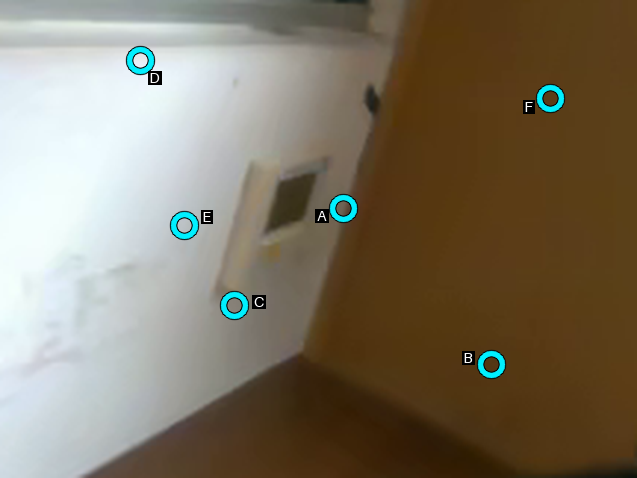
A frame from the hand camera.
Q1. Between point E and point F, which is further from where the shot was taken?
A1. Point F, I'd say.

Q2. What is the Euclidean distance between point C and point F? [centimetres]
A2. 36.9 centimeters

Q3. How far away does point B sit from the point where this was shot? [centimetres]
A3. Close to 101.8 centimeters.

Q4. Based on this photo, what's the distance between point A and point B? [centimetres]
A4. Estimated: 22.7 centimeters.

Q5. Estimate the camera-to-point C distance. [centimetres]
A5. Around 91.5 centimeters.

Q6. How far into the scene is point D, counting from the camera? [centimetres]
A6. 63.2 centimeters or so.

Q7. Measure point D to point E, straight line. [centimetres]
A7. Around 17.6 centimeters.

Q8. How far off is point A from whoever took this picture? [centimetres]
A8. That's 104.8 centimeters.

